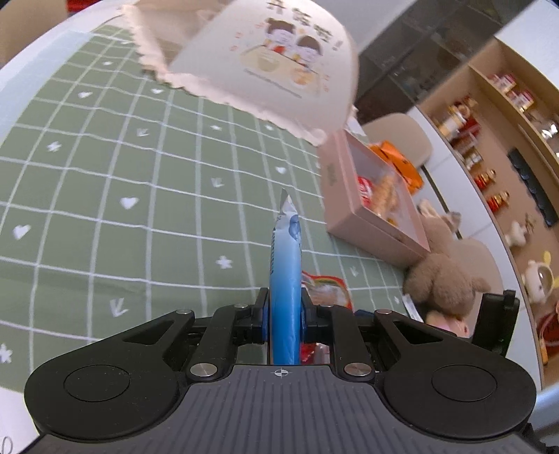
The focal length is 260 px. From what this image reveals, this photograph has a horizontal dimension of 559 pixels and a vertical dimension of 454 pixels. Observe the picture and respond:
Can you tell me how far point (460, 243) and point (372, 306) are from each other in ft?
2.67

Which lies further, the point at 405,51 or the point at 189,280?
the point at 405,51

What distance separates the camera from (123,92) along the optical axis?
0.27 metres

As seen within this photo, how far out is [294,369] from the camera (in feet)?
0.20

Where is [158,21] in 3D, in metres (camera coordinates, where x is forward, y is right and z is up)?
(0.394, -0.272, 0.467)

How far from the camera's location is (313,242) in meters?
0.33

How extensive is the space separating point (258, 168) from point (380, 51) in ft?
6.33

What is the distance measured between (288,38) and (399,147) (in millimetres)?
1075

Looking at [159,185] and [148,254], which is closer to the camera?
[148,254]

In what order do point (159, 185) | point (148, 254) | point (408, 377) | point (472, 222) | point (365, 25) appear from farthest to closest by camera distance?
point (365, 25)
point (472, 222)
point (159, 185)
point (148, 254)
point (408, 377)

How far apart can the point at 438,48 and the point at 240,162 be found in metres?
1.78

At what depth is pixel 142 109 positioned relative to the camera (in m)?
0.27

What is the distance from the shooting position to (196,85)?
1.162ft

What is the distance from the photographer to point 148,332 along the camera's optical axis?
0.07 meters

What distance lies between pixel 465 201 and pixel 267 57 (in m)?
1.12

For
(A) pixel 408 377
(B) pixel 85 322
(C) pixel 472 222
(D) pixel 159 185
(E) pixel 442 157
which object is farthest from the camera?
(E) pixel 442 157

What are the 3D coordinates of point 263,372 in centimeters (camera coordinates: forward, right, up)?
(6.0, -0.4, -3.6)

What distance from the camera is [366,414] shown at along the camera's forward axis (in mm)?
44

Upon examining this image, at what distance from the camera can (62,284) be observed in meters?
0.14

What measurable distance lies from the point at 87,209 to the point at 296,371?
0.708ft

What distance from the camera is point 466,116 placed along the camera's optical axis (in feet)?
3.83

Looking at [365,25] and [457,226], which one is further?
[365,25]

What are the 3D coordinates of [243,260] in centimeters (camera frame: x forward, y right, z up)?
(25.6, -3.6, -3.0)
